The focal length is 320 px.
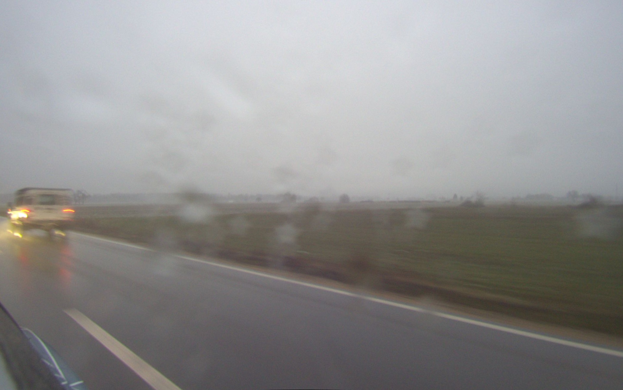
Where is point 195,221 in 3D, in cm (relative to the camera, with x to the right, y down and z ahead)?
(-1386, 339, 4031)

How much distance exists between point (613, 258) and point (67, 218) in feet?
71.7

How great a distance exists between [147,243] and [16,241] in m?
4.71

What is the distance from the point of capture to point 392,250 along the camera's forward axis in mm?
16288

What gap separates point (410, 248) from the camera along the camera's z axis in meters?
16.5

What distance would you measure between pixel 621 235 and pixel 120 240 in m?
30.6

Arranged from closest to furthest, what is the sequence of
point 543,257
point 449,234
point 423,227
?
point 543,257, point 449,234, point 423,227

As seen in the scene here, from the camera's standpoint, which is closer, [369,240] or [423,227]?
[369,240]

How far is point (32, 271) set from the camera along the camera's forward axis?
1214 cm

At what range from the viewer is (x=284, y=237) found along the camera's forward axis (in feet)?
71.4

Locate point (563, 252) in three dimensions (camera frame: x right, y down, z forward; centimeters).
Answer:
(1195, 264, 1505)

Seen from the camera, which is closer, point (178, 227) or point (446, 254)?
point (446, 254)

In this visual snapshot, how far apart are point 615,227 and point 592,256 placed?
2058cm

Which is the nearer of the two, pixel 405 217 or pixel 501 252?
pixel 501 252

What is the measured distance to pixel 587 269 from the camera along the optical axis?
1148 centimetres

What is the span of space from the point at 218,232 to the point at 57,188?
47.5 feet

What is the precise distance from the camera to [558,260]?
13125 mm

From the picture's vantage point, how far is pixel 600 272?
433 inches

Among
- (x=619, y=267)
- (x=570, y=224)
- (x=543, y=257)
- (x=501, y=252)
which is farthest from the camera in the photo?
(x=570, y=224)

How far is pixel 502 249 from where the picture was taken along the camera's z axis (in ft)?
52.3

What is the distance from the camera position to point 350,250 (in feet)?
54.1

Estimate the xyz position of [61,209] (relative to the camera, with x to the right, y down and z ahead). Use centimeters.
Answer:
(-976, 61, 1290)

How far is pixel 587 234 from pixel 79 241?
3029 cm
